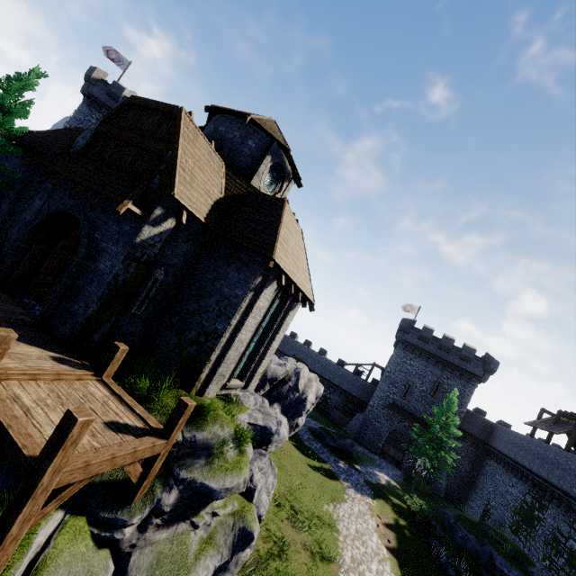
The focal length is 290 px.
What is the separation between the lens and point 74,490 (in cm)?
550

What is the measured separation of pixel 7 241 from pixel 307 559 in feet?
57.6

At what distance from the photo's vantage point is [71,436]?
477cm

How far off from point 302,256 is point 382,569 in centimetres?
1612

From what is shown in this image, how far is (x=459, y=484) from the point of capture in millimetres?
35000

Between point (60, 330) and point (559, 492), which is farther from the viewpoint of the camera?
point (559, 492)

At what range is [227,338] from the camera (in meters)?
11.1

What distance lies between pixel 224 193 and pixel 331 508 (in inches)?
730

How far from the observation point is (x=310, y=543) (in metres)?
12.6

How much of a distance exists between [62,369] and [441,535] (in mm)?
25396

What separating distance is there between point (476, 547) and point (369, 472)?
30.9 ft

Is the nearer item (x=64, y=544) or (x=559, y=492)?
(x=64, y=544)

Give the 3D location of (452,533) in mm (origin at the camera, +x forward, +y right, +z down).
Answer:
(19844, 11317, 16898)

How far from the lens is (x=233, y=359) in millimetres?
11812

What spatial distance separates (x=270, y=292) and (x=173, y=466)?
6.74 m

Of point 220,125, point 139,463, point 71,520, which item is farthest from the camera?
point 220,125

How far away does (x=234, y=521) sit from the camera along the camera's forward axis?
935cm

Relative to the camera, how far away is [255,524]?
31.9 feet

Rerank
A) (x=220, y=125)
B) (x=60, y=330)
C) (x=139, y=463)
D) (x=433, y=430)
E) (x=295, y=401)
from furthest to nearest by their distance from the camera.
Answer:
(x=433, y=430) → (x=295, y=401) → (x=220, y=125) → (x=60, y=330) → (x=139, y=463)

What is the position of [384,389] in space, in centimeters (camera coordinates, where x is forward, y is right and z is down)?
(3772, 1267, 1326)

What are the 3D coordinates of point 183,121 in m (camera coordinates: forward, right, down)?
(10.39, -3.78, -6.02)

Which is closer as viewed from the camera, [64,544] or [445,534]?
[64,544]

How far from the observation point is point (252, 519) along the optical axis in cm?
978
